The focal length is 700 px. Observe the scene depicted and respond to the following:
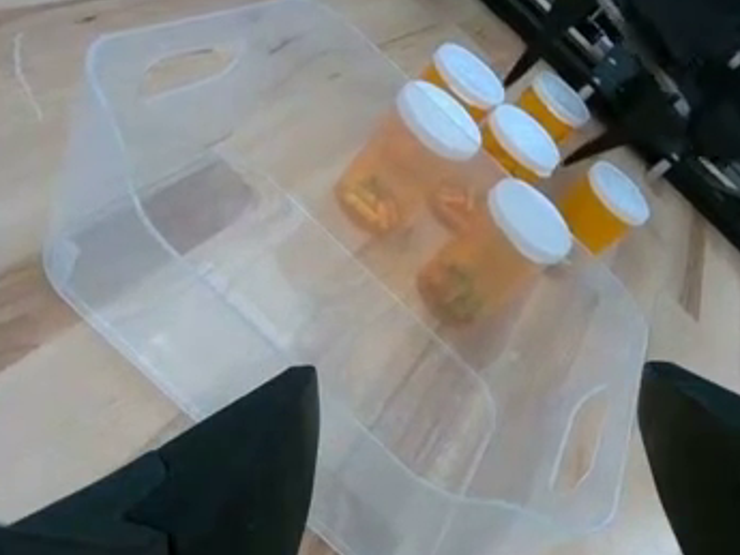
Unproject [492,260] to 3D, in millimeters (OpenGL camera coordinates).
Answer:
(56, 8, -313)

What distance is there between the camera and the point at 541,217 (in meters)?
0.311

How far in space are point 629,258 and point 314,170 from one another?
0.279 metres

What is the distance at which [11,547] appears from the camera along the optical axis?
43 millimetres

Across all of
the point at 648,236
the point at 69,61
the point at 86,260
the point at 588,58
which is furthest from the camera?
the point at 588,58

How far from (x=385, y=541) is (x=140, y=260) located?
11.4cm

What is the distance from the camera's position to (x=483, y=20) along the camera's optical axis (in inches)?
25.95

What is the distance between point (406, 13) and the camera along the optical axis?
55.2cm

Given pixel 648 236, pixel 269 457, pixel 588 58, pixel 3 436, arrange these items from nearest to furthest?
pixel 269 457 < pixel 3 436 < pixel 648 236 < pixel 588 58

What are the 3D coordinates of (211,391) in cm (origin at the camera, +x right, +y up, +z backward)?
(-5.0, -3.6, -22.5)

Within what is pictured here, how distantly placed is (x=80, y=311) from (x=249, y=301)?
0.211ft

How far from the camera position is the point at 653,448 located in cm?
9.7

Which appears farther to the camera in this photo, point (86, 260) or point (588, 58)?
point (588, 58)

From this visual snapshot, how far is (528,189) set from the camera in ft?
1.044

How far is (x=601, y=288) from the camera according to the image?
29.3cm

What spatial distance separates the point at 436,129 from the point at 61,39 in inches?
6.47

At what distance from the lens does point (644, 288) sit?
49.5cm

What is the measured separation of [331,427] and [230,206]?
13.2cm

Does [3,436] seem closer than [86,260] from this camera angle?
Yes

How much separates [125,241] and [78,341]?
43 millimetres

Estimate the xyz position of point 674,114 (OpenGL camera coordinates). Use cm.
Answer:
(18.7, 10.0, -41.0)

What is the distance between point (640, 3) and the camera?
38.6 cm
